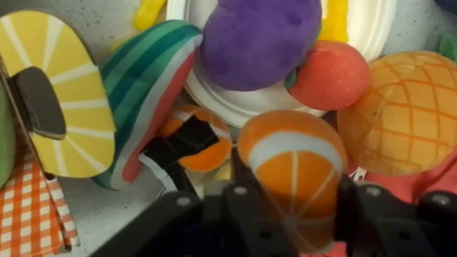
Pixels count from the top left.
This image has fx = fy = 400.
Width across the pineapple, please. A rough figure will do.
72 mm.

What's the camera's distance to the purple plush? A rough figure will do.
231 mm.

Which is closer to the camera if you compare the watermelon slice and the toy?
The toy.

